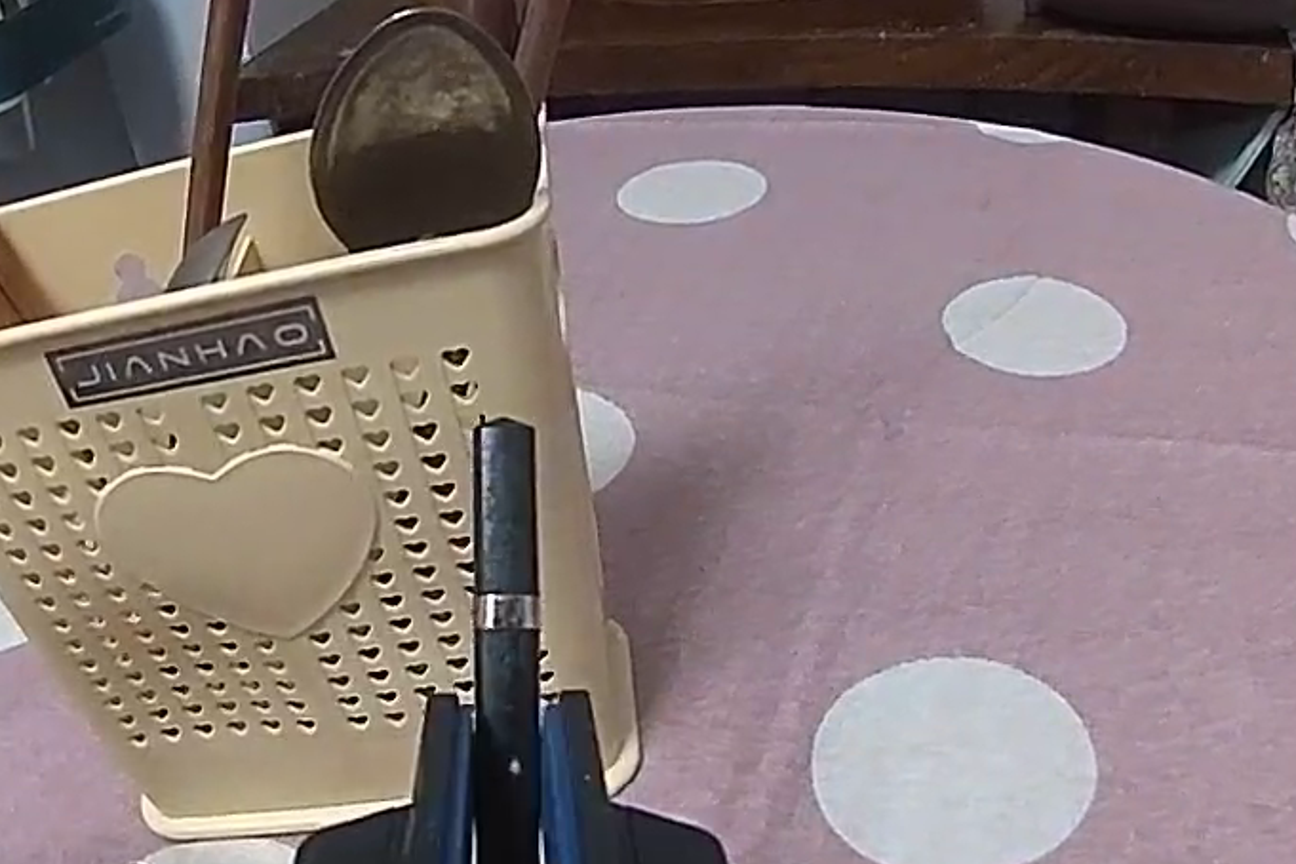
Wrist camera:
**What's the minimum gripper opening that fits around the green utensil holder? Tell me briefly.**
The camera can't see the green utensil holder from here.

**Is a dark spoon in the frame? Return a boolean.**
True

